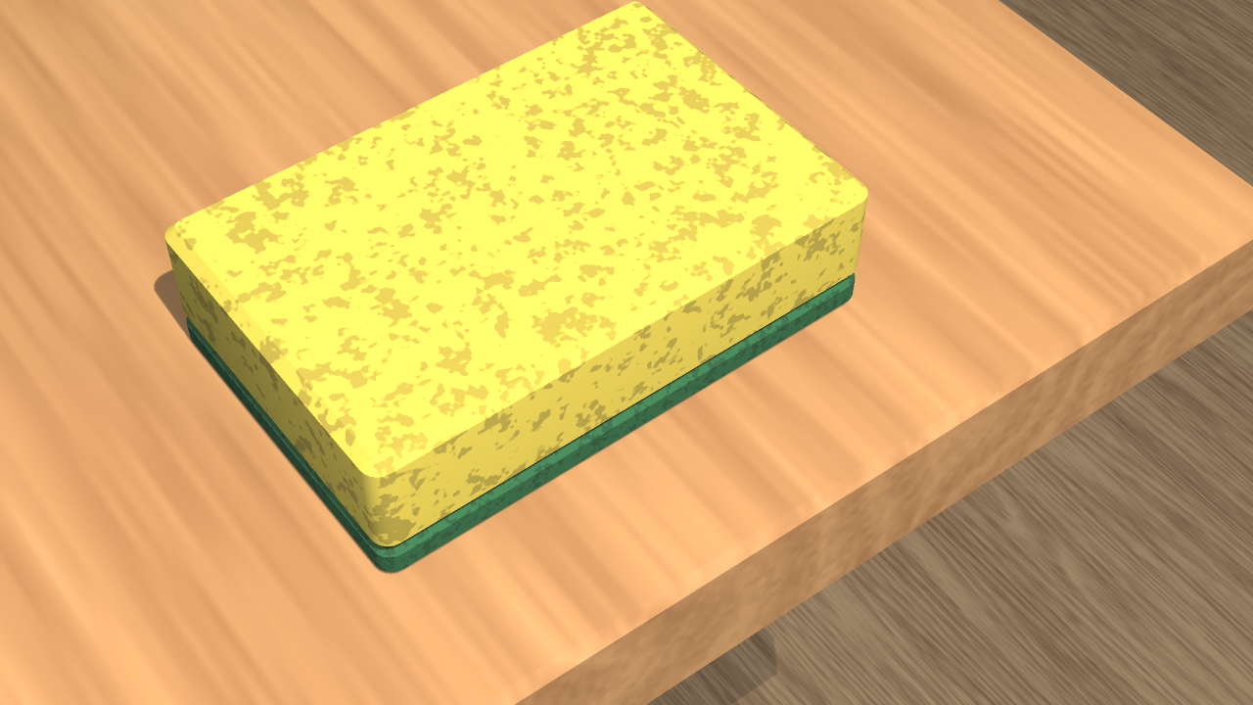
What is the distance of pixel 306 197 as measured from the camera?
30.6 centimetres

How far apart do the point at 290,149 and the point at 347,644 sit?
11.3 cm

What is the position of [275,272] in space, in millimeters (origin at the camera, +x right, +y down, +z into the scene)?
(-56, -13, 295)

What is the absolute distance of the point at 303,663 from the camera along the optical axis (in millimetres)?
280

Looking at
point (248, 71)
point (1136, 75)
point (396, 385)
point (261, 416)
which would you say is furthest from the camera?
point (1136, 75)

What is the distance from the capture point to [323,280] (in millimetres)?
294

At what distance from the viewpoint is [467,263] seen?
0.30 meters

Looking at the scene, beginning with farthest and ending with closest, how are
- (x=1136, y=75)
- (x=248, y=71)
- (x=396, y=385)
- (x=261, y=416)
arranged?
(x=1136, y=75), (x=248, y=71), (x=261, y=416), (x=396, y=385)

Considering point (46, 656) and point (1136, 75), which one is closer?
point (46, 656)

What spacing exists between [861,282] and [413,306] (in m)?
0.09

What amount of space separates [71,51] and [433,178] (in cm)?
10.6

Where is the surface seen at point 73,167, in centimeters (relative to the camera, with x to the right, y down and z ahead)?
(-10.5, -3.5, 35.0)

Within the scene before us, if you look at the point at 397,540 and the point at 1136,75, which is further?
the point at 1136,75

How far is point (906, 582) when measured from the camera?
1.27 m

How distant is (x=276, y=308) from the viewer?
29.0cm

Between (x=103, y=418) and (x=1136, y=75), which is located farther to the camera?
(x=1136, y=75)

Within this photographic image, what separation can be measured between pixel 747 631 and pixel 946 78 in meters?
0.12

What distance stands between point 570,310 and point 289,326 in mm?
44

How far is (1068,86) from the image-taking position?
1.208ft

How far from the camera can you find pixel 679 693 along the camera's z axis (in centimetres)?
121.3

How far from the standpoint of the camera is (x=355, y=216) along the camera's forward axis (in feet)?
0.99

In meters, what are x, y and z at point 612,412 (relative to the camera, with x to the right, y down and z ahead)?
(-0.002, 0.010, 0.301)

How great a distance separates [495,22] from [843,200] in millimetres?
105
